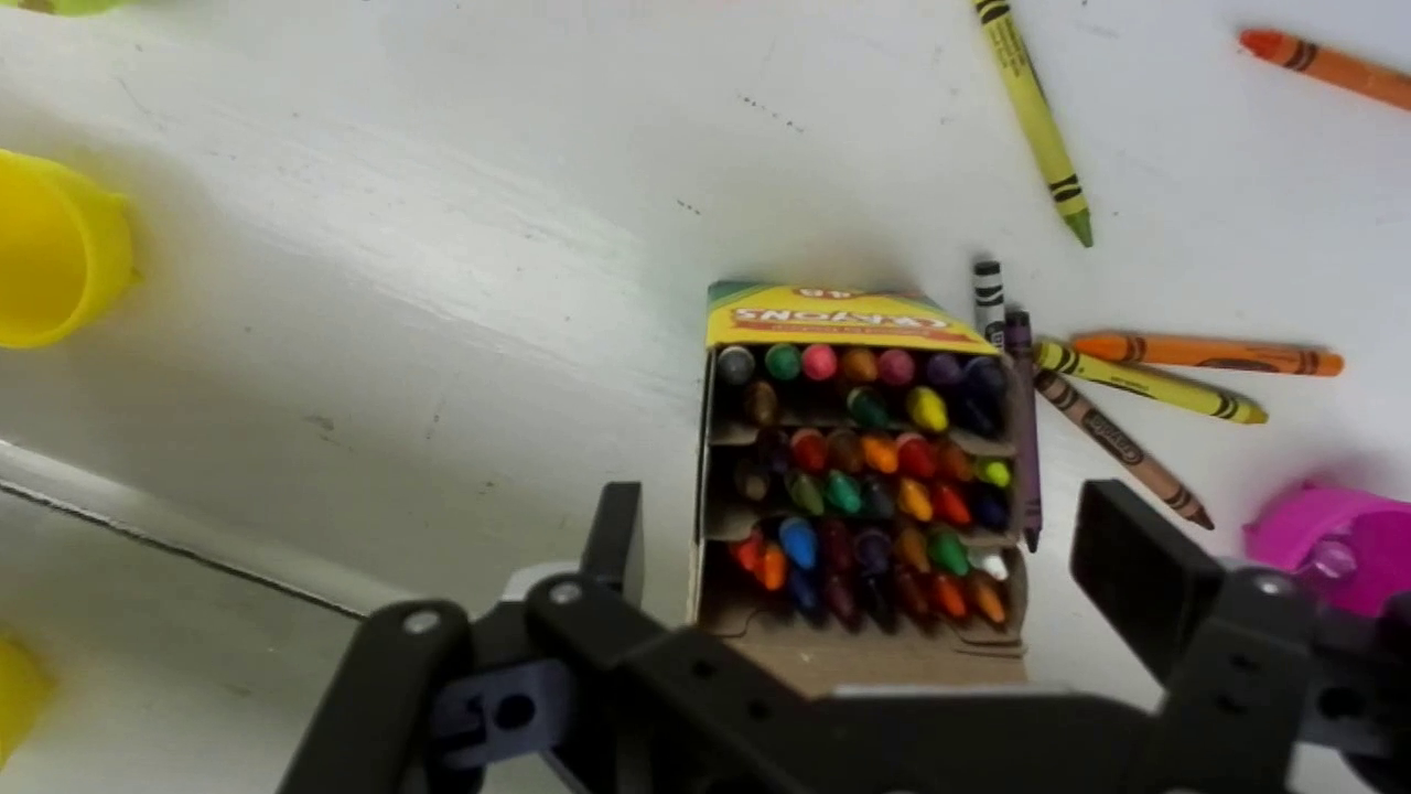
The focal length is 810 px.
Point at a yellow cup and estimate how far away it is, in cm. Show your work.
Location: (55, 247)
Edge pixels: (69, 168), (69, 333)
Span in pixels = 333 - 168 = 165 px
Actual span ~ 5.0 cm
Depth = focal length * actual span / span in pixels = 810 * 5.0 / 165 = 24.5 cm
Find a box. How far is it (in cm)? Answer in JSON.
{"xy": [844, 314], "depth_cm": 22.1}
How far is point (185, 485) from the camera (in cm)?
30.0
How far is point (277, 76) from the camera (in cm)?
25.3
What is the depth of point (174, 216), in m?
0.268
